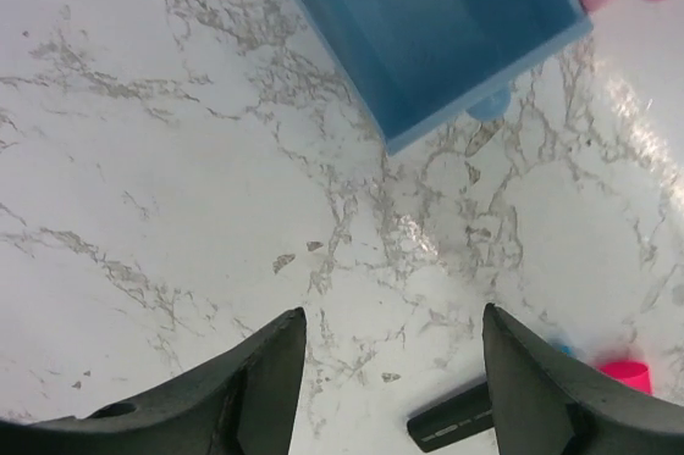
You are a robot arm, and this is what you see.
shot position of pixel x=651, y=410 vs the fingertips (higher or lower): Lower.
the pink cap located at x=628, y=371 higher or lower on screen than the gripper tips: Lower.
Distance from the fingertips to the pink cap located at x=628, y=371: 17cm.
